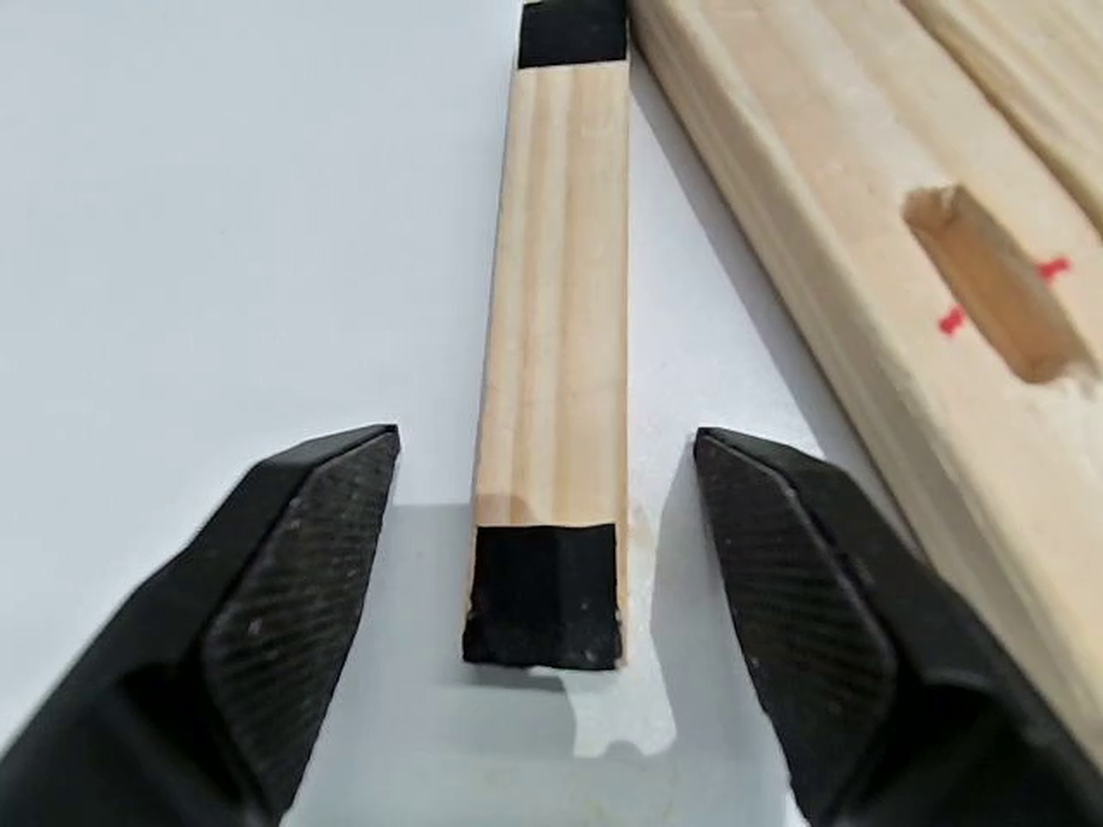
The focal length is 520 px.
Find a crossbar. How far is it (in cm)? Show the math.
Pixel: (552, 310)
Endpoints: (488, 330), (625, 336)
Span in the image = √((625 − 488)² + (336 − 330)²) = 137 px
Actual span ≈ 2.7 cm
Depth = focal length × actual span / span in the image = 520 × 2.7 / 137 = 10.2 cm
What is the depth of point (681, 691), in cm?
8.9
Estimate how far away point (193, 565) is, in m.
0.06
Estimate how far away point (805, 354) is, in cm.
10.9
